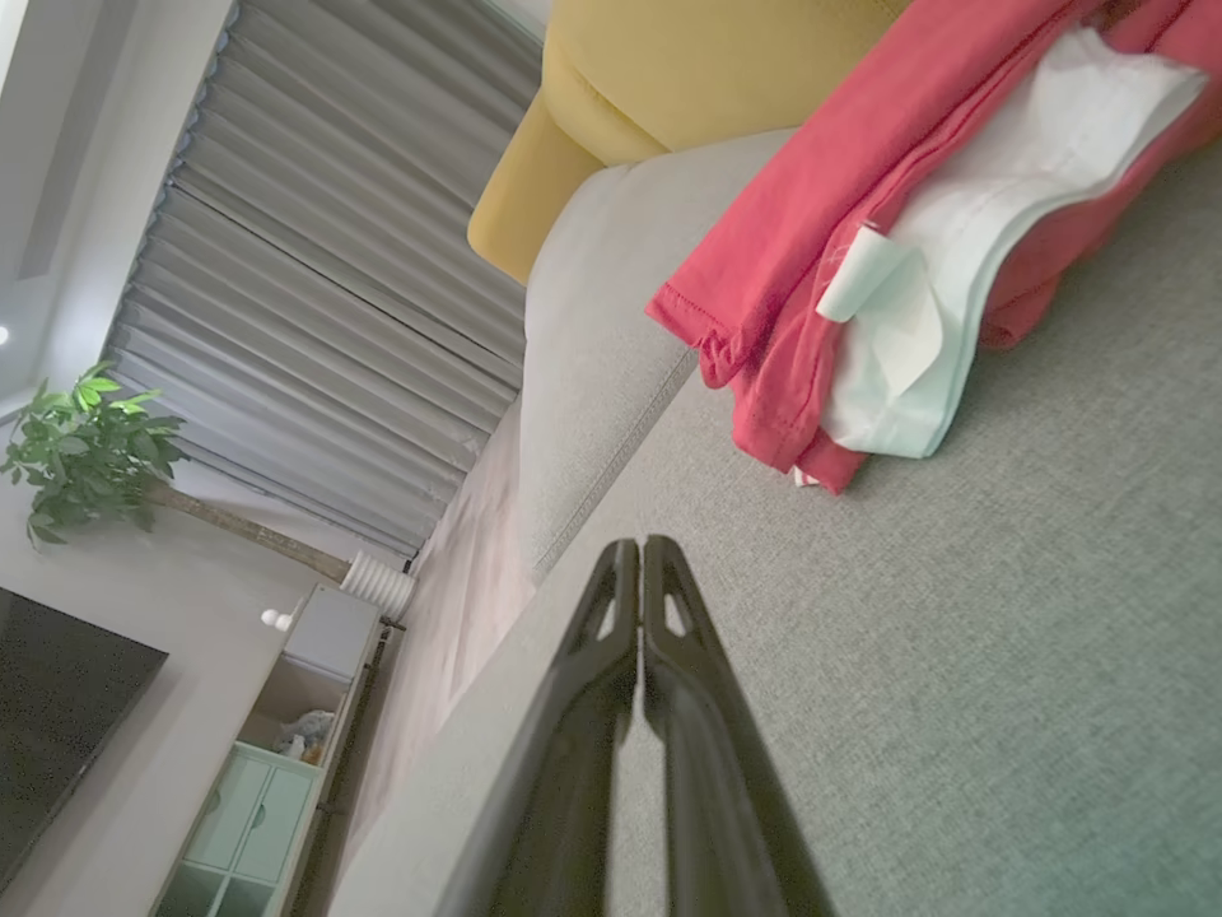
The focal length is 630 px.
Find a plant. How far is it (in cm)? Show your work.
Pixel: (79, 445)
Edges: (49, 543), (123, 395)
Size in pixels = √((123 - 49)² + (543 - 395)²) = 165 px
True size ≈ 74.8 cm
Depth = focal length × true size / size in pixels = 630 × 74.8 / 165 = 285.6 cm
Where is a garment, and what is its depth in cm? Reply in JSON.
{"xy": [838, 280], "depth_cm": 17.8}
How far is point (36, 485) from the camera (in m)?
2.774
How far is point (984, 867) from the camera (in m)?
0.128
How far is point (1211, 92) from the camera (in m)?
0.138
